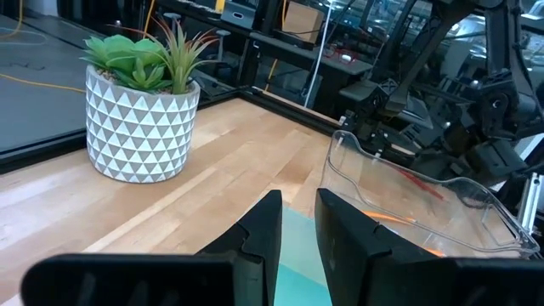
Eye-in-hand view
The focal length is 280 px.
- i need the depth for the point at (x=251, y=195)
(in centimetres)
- Maybe 40.4 centimetres.
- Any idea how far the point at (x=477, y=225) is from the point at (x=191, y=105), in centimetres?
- Just about 48.0 centimetres.
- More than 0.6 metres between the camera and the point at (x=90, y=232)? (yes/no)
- No.
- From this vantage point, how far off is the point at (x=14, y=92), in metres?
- Approximately 1.990 metres.
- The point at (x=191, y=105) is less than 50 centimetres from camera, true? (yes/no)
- Yes.
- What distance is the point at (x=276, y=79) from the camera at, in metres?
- Somewhere near 1.305 metres.
